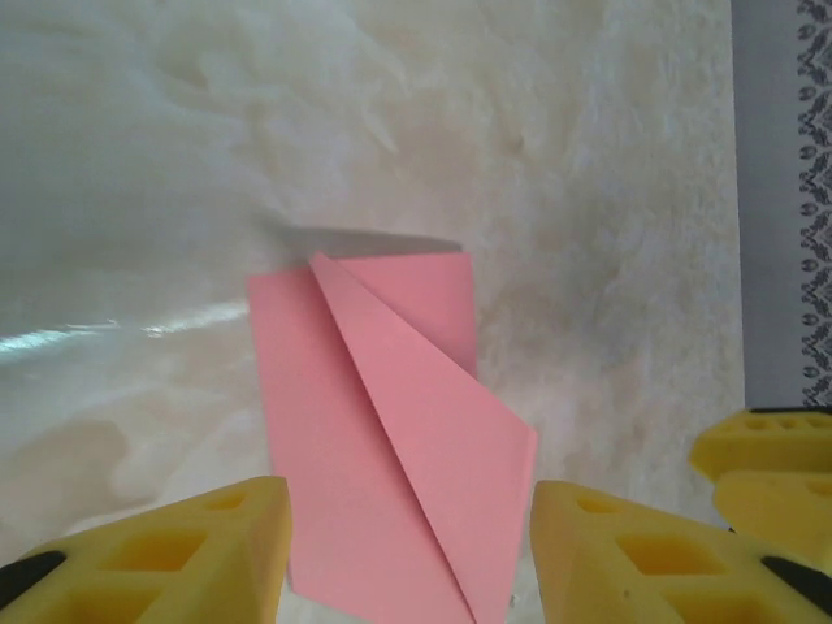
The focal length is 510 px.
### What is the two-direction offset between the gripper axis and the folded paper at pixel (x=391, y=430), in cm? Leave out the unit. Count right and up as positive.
[-1, -5]

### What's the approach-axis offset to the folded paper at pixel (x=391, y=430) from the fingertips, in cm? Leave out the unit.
8

